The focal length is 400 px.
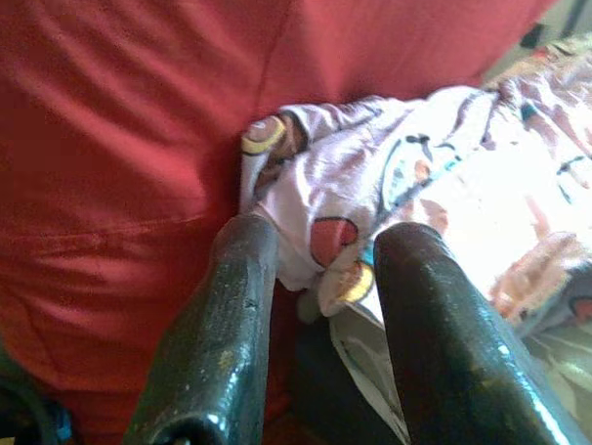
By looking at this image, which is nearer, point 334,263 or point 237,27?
point 237,27

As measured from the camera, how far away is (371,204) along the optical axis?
1.364ft

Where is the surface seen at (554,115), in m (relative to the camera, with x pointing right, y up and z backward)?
(0.442, 0.182, -0.665)

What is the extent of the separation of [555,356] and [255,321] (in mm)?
366

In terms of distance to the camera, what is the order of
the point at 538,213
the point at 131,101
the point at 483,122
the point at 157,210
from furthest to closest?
the point at 483,122 > the point at 538,213 > the point at 157,210 > the point at 131,101

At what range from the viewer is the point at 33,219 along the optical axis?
320 mm

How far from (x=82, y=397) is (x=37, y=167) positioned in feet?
0.995

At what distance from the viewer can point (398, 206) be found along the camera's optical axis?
0.420m

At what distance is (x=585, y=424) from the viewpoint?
0.313 m

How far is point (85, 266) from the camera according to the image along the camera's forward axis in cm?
37.4

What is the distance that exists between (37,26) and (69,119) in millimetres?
63

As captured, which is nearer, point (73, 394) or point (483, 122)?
point (73, 394)

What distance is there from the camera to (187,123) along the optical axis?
350 millimetres

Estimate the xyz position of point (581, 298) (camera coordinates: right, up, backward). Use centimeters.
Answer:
(24.8, -6.6, -34.0)

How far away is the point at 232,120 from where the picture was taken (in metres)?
0.394

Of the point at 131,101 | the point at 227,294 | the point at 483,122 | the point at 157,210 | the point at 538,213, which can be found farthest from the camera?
the point at 483,122

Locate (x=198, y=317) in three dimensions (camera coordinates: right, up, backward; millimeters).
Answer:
(-15, -15, -63)

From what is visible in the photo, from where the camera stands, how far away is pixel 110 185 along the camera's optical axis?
333mm

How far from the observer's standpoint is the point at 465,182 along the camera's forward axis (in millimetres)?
457

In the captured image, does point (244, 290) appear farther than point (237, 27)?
No

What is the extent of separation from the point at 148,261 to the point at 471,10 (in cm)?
51.9

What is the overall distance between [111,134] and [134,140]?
0.067 feet

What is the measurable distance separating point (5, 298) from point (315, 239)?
0.985 feet
